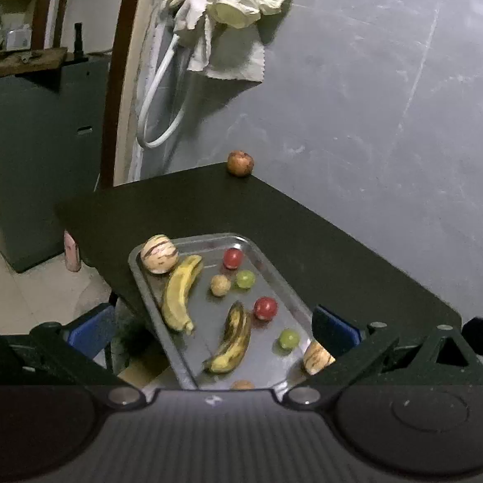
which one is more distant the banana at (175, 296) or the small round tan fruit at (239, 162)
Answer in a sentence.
The small round tan fruit is more distant.

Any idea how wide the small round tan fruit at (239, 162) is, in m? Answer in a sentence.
That'd be about 0.063 m.

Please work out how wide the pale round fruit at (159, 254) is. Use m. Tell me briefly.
About 0.047 m, judging by the image.

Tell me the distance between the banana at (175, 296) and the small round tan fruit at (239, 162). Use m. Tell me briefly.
Somewhere around 0.447 m.

